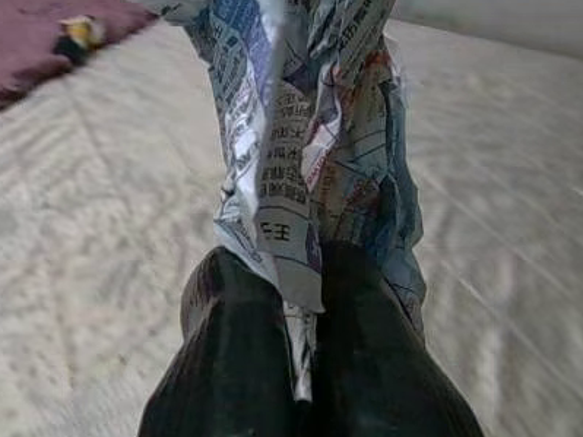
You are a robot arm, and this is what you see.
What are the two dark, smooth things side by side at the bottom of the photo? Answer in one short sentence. They are the gripper's two fingers.
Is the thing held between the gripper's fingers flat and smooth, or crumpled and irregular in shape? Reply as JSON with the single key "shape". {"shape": "crumpled and irregular"}
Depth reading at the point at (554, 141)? 0.904 metres
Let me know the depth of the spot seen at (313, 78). 0.081 metres
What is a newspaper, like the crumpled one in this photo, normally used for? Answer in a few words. Reading the news
